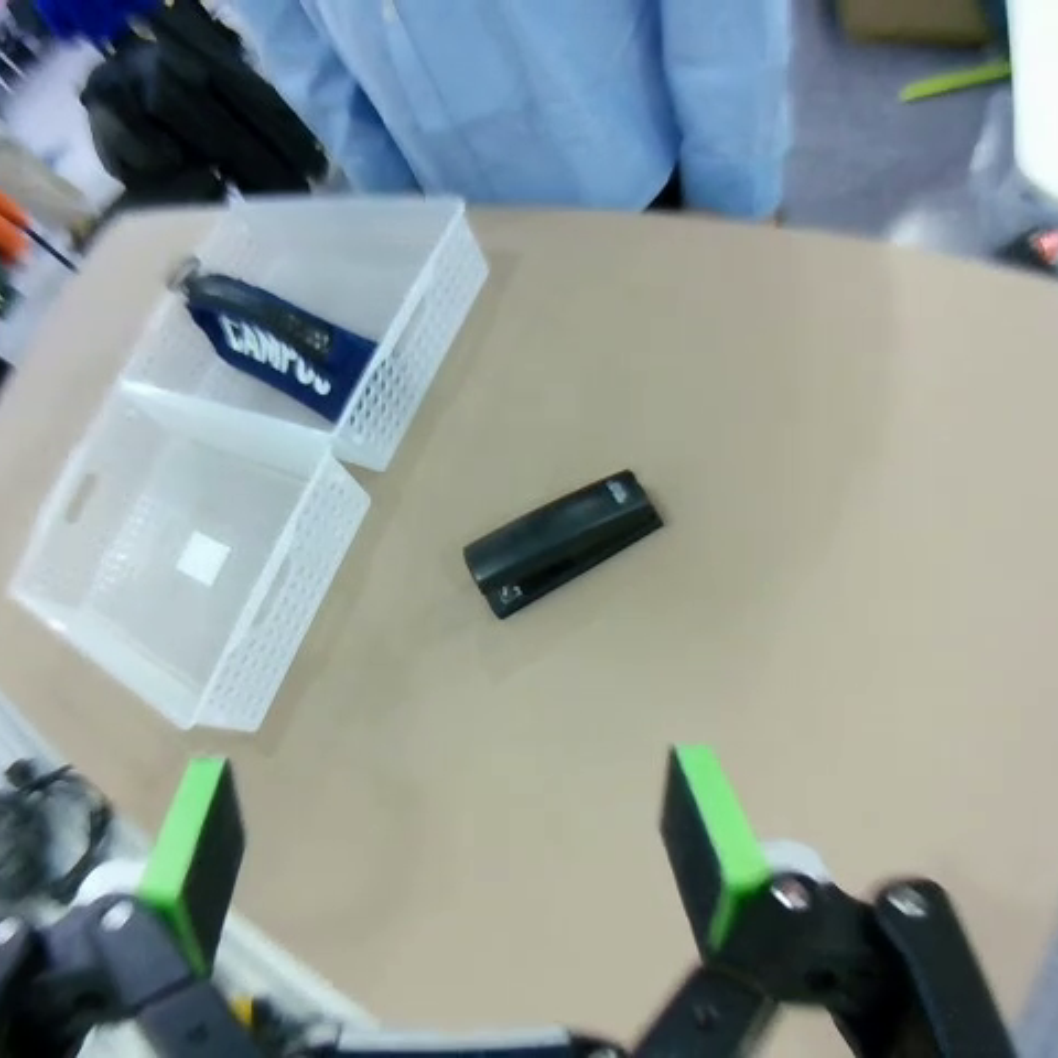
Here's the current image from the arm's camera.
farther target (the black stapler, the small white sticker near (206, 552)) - The small white sticker
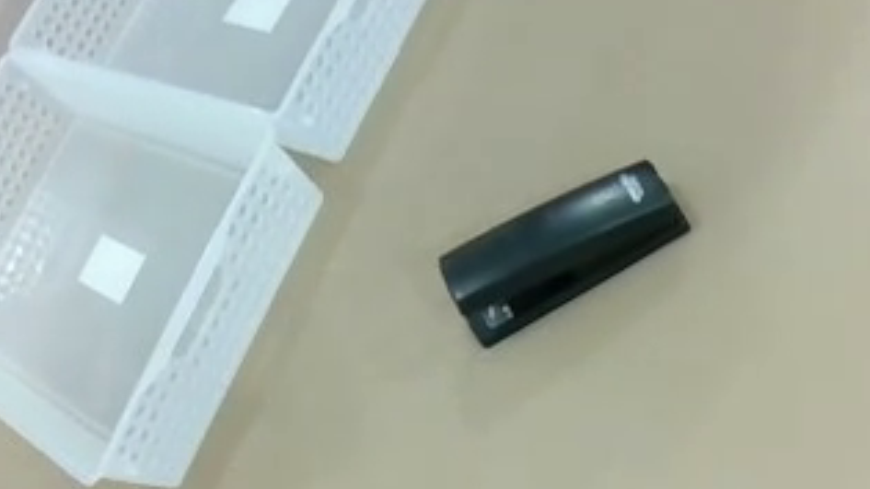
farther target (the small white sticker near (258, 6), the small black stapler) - The small white sticker
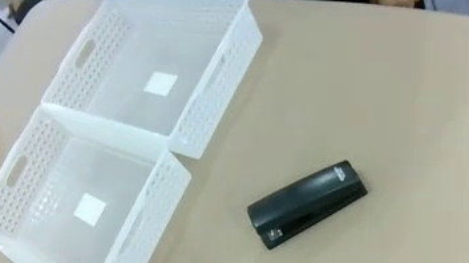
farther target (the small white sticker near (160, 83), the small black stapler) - The small white sticker
